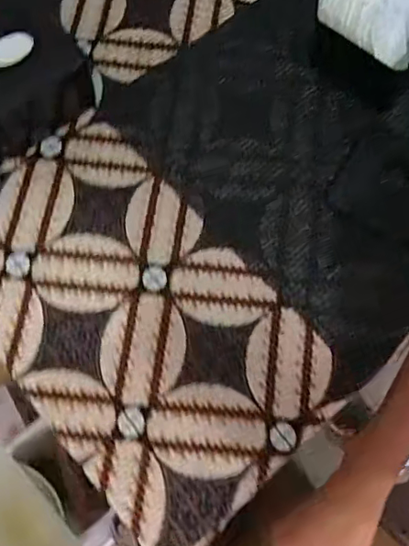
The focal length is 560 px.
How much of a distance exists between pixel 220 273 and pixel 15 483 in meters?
0.523

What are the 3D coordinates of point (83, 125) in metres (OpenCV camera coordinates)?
(-0.145, -0.178, 0.677)

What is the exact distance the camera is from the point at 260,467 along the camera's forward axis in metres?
0.529

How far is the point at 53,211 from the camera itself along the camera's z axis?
0.631 m

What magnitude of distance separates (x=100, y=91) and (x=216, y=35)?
0.171m

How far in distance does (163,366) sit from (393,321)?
0.241 metres

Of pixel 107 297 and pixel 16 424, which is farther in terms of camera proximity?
pixel 16 424

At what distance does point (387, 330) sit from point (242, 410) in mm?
170

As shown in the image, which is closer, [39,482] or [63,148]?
[63,148]

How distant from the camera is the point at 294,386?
55.8 centimetres

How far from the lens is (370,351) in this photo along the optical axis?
0.562 m

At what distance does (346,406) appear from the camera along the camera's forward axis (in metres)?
0.547

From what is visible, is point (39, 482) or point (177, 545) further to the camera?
point (39, 482)

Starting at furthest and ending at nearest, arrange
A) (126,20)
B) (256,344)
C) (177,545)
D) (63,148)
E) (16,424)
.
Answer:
(16,424) > (126,20) > (63,148) > (256,344) > (177,545)

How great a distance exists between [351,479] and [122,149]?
44.0 cm

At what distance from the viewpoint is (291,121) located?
25.84 inches

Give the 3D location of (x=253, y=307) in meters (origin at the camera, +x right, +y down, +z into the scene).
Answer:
(0.052, 0.037, 0.586)

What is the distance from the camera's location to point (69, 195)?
639mm

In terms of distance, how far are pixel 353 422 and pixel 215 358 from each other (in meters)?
0.150

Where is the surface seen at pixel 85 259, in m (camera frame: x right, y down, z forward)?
(-0.129, -0.015, 0.611)

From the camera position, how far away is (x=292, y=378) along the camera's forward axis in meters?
0.561

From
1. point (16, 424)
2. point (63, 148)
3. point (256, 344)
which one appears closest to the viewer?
point (256, 344)

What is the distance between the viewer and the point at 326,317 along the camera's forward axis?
580 millimetres
